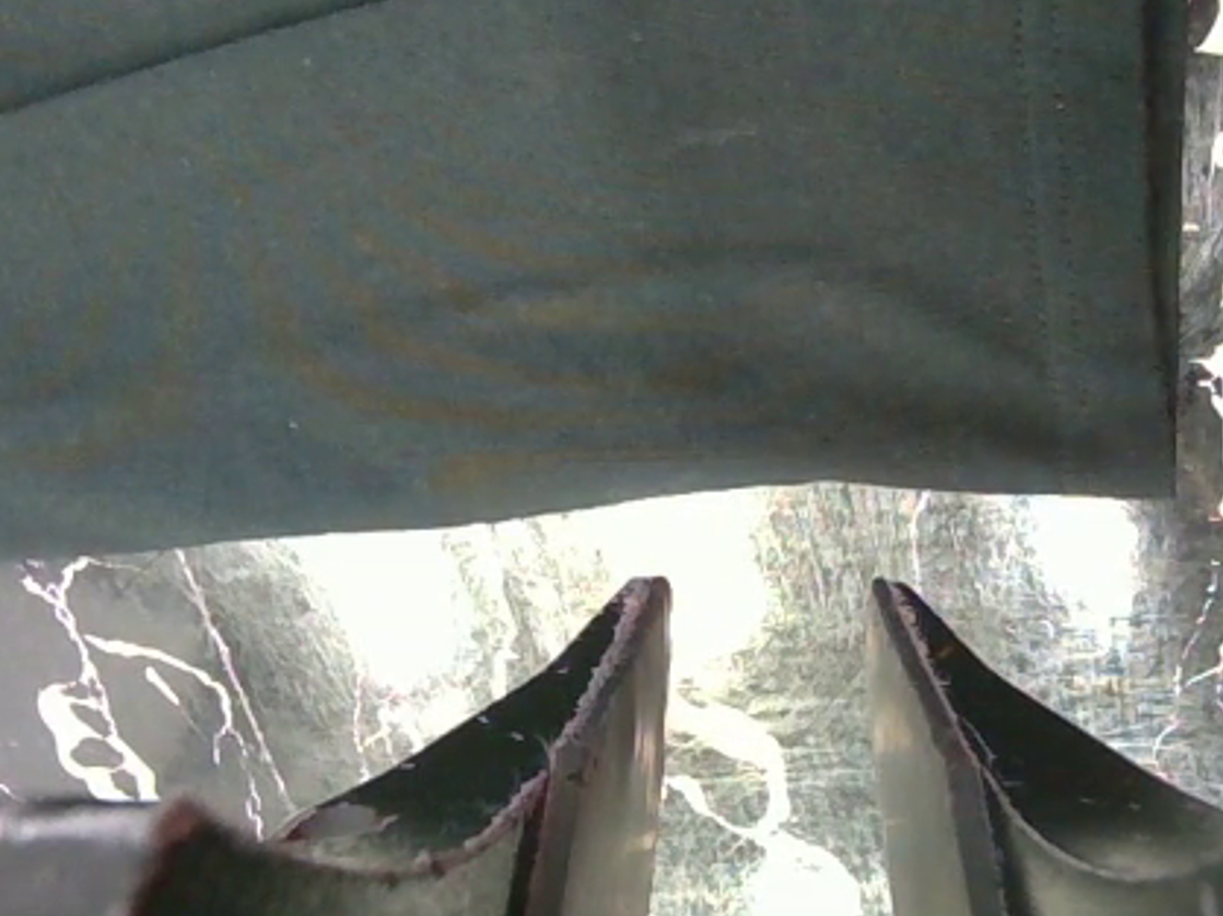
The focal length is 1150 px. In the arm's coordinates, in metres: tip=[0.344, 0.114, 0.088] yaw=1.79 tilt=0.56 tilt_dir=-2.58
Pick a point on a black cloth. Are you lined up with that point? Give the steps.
Black cloth: pixel (361, 136)
Going straight down, the gripper lands at: (852, 418)
Offset right in the picture: about -0.095 m
Offset up in the picture: about 0.053 m
Picture right, in the arm's axes = (cos(yaw), sin(yaw)) = (cos(1.79), sin(1.79)) = (-0.217, 0.976)
Picture up, in the arm's axes = (-sin(yaw), cos(yaw)) = (-0.976, -0.217)
Move = offset right * picture right + offset up * picture up = -0.095 * (-0.217, 0.976) + 0.053 * (-0.976, -0.217) = (-0.031, -0.104) m
Goal = tip + move = (0.344, 0.114) + (-0.031, -0.104) = (0.313, 0.010) m
Length of the move = sqrt((-0.031)^2 + (-0.104)^2) = 0.109 m
Lined up (within 0.02 m)? 0.109 >= 0.02, so no
